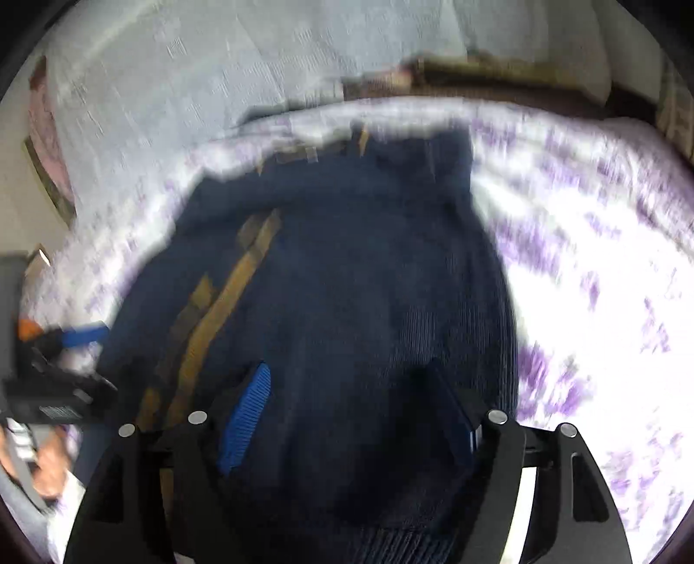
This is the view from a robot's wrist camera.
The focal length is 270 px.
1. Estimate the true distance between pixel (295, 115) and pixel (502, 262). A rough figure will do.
approximately 428 millimeters
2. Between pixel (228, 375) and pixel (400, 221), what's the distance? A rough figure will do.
approximately 148 millimeters
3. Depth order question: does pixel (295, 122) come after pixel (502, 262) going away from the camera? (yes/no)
yes
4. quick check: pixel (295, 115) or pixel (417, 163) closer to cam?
pixel (417, 163)
